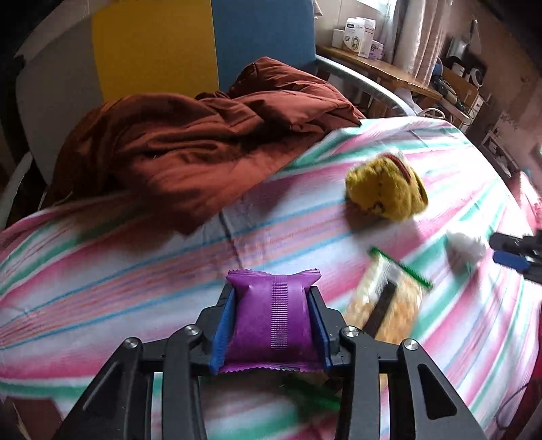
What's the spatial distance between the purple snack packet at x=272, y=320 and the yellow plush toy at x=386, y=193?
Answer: 12.2 cm
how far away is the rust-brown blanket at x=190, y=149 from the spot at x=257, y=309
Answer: 11.4 cm
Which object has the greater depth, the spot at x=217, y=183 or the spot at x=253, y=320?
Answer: The spot at x=217, y=183
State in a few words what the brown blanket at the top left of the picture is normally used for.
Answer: keeping warm
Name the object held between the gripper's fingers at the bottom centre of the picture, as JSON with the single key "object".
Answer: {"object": "shiny purple packet"}
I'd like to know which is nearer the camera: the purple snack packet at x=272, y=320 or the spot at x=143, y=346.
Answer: The spot at x=143, y=346
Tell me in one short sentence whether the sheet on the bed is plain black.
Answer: No, the sheet has colourful stripes.
